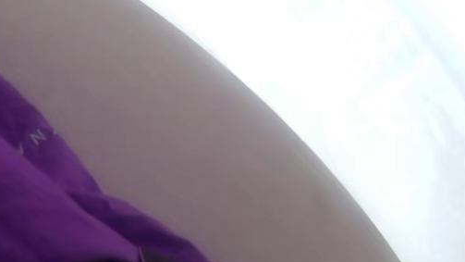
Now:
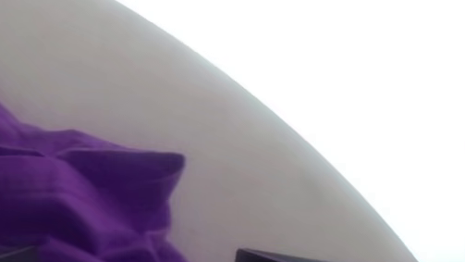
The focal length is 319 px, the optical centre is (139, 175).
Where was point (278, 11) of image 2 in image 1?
[296, 38]
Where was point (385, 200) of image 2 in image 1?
[388, 224]
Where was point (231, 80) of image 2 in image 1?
[253, 95]
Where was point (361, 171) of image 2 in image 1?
[367, 195]
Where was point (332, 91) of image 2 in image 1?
[342, 117]
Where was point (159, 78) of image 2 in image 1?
[186, 84]
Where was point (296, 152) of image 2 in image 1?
[309, 169]
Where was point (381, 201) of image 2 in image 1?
[383, 224]
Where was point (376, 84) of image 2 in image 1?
[382, 116]
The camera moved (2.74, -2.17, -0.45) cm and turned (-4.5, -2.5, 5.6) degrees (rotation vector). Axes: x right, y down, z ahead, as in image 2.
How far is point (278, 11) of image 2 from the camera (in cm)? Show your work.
Same point in image 1: (296, 38)
Lens distortion: too large to triangulate
Depth ≈ 33.9 cm
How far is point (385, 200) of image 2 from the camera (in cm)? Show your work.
Same point in image 1: (388, 224)
Lens distortion: too large to triangulate
Depth ≈ 27.6 cm
